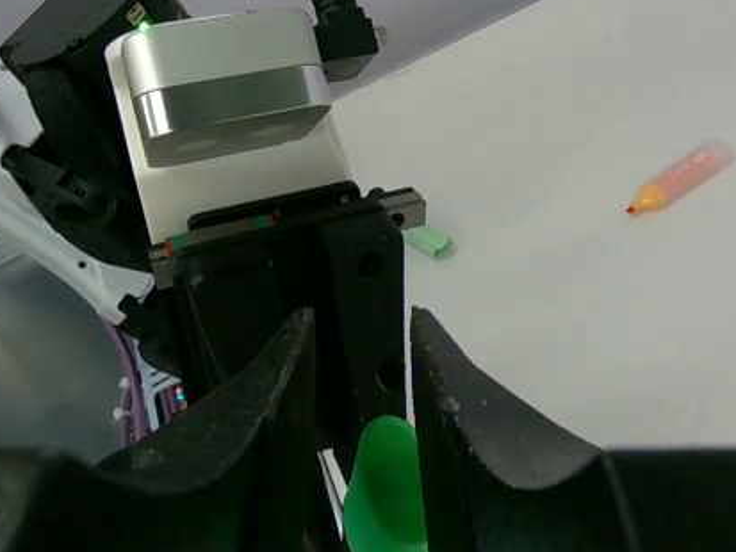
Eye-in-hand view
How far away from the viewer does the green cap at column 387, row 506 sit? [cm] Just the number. 15
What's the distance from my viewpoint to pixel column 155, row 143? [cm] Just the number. 15
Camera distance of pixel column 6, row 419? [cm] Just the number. 64
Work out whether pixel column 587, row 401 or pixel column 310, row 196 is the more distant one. pixel column 587, row 401
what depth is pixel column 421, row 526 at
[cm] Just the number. 15
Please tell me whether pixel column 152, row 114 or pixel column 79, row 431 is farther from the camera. pixel column 79, row 431
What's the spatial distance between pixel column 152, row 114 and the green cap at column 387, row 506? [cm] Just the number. 10
